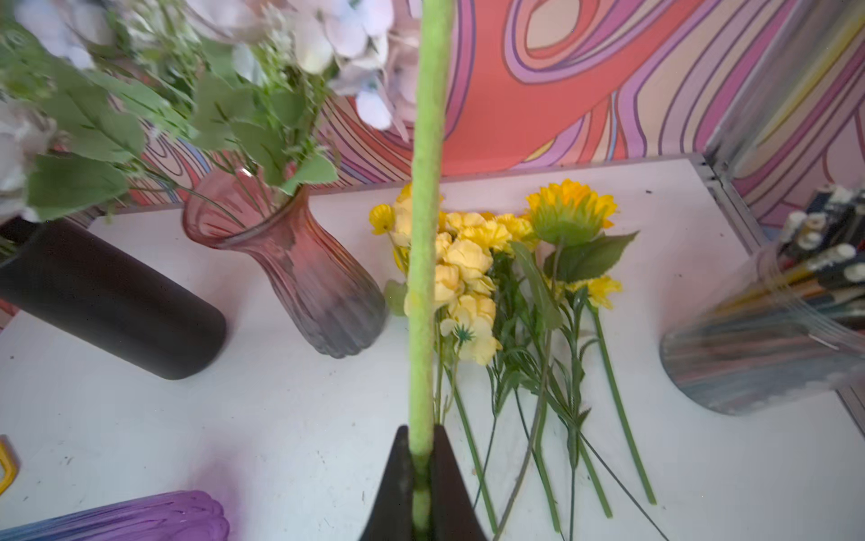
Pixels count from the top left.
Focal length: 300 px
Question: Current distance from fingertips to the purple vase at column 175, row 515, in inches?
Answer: Around 12 inches, I'd say.

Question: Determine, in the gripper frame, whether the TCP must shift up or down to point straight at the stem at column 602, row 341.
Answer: In gripper coordinates, the vertical direction toward the stem at column 602, row 341 is down.

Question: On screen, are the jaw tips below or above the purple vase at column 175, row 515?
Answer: The jaw tips appear above the purple vase at column 175, row 515 in the picture.

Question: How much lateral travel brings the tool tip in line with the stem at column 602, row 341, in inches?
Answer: About 8 inches right, I think.

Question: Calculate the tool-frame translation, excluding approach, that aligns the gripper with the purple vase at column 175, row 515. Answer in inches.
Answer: It's 8 inches left and 8 inches down in the gripper's frame.

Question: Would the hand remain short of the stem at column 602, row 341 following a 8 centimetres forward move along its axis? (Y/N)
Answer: Y.

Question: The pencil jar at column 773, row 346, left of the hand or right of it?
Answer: Hmm, right.

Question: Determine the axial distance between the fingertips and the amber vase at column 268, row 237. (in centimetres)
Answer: Something like 15 centimetres.

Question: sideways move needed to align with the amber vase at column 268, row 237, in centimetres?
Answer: Maybe 11 centimetres left.

